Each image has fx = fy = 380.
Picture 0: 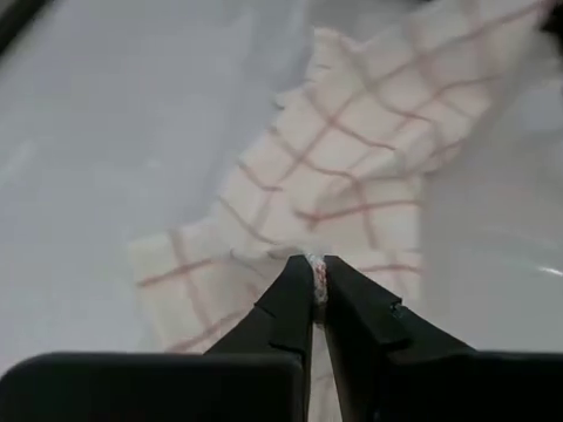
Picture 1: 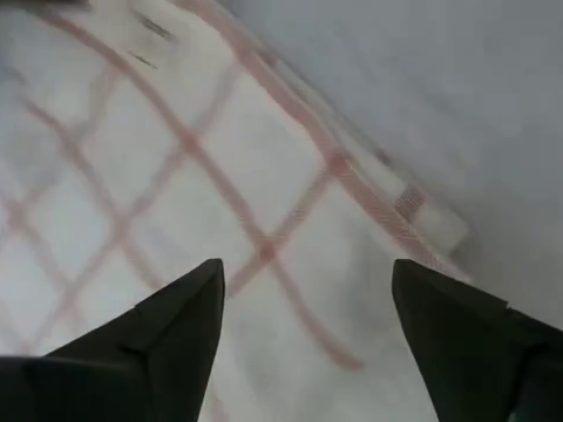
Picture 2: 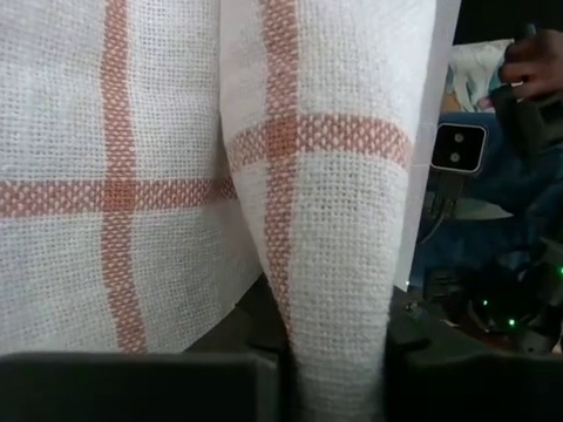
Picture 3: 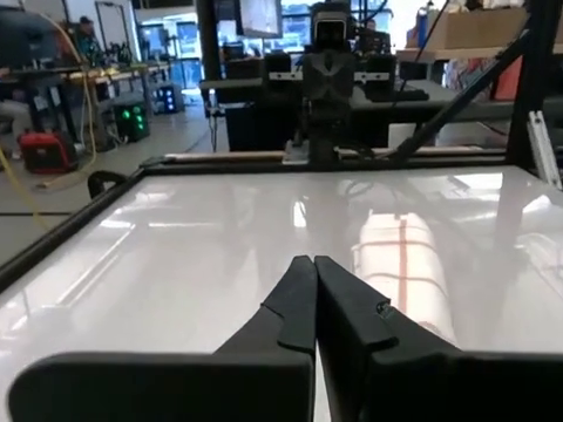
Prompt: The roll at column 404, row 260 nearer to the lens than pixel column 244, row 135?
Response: yes

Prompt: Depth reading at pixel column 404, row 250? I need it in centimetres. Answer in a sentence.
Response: The depth is 37.6 cm.

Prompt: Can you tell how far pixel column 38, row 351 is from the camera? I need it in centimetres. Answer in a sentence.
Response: It's about 33.6 cm away.

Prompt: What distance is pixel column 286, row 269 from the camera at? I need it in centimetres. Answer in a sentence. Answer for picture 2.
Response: That's 7.2 cm.

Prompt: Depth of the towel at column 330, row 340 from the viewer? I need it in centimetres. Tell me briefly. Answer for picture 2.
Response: 6.7 cm or so.

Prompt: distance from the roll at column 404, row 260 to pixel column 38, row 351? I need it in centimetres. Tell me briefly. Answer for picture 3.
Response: Around 34.4 cm, point to point.

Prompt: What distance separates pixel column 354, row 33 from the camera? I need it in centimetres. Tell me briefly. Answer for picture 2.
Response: Looks like 7.4 cm.

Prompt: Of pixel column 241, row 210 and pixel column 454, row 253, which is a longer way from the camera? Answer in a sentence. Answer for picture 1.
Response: I think pixel column 241, row 210.

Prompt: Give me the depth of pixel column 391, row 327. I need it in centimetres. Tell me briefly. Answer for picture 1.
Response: Around 13.4 cm.

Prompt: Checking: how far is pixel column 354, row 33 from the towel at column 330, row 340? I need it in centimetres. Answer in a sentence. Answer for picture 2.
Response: I get 5.8 cm.

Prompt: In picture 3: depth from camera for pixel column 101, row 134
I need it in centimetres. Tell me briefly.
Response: Somewhere near 381.2 cm.

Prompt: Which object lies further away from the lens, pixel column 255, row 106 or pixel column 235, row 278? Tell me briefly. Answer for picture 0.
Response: Probably pixel column 255, row 106.

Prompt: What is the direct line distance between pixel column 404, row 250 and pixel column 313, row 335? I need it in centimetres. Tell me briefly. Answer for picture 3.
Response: Roughly 33.3 cm.

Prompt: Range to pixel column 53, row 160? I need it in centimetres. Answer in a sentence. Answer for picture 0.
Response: It's 39.4 cm away.

